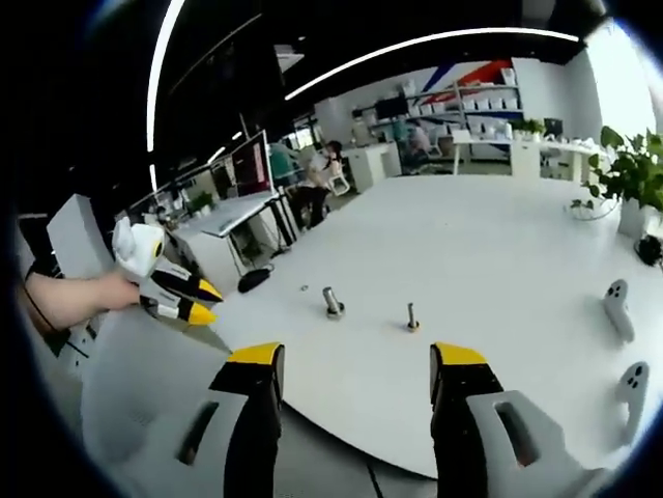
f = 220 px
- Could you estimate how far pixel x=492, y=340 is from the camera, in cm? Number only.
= 25.7
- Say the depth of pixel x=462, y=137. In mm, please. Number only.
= 2251
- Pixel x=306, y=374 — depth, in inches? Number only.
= 12.1
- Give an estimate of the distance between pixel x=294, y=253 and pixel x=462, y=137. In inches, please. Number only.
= 104.5
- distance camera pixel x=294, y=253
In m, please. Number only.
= 0.705
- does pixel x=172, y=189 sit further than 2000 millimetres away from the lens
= Yes
